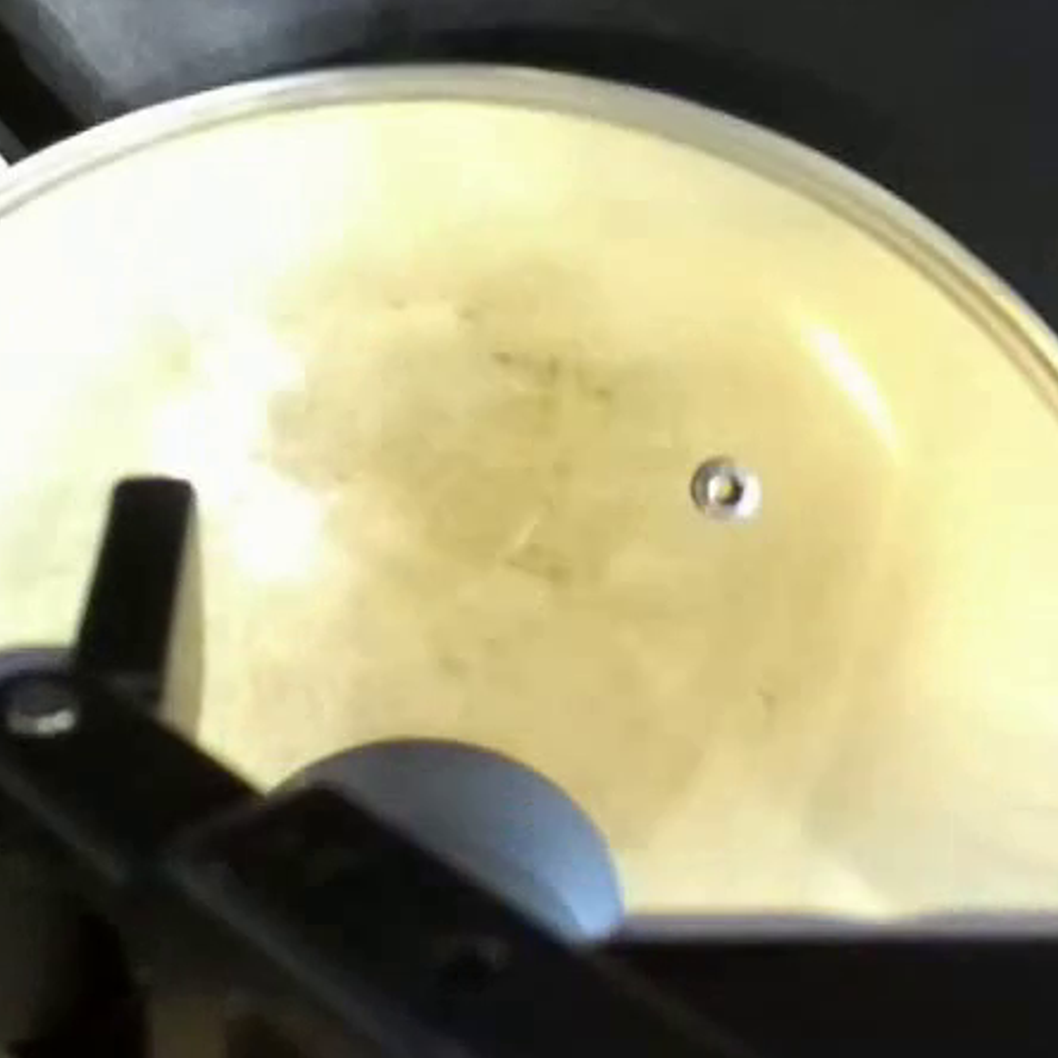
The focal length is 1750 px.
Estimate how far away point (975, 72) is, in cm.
33.7
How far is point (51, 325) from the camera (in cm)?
34.7
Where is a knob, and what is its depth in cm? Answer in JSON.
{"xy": [487, 818], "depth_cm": 26.0}
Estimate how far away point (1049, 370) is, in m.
0.278
